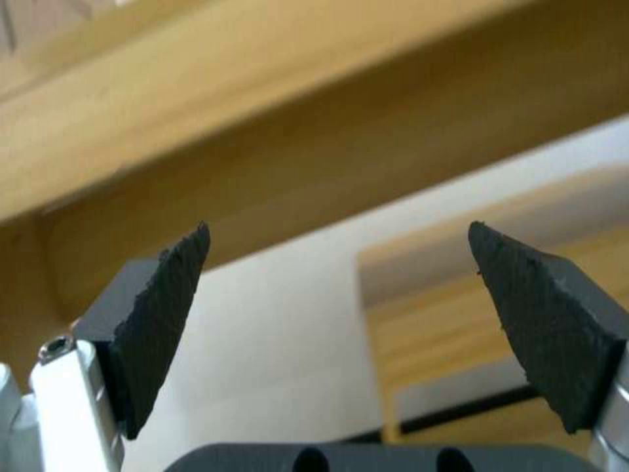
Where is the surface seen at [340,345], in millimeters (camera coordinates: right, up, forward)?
(74, -250, 967)

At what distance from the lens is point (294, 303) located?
96.7 centimetres

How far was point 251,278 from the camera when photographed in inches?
38.26

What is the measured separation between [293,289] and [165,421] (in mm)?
566

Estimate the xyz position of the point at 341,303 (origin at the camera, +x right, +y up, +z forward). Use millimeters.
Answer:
(75, -150, 952)

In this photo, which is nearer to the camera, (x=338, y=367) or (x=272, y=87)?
(x=272, y=87)

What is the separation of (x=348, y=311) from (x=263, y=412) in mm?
371

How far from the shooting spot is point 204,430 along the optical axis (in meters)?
1.046

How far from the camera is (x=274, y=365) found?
0.996 metres

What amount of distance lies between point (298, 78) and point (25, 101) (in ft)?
0.760

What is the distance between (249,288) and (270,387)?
24.6 cm

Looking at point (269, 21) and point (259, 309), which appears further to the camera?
point (259, 309)

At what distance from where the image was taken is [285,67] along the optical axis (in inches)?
9.18

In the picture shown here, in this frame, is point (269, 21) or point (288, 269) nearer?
point (269, 21)

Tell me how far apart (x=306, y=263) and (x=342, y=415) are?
0.376 m

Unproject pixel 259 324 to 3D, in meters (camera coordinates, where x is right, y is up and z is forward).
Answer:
(-0.174, -0.206, 0.987)

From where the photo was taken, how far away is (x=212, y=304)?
3.264 feet

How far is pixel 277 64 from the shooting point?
0.234m

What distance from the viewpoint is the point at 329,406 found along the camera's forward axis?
3.247 ft

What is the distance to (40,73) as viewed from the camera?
260mm

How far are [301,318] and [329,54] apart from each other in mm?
798
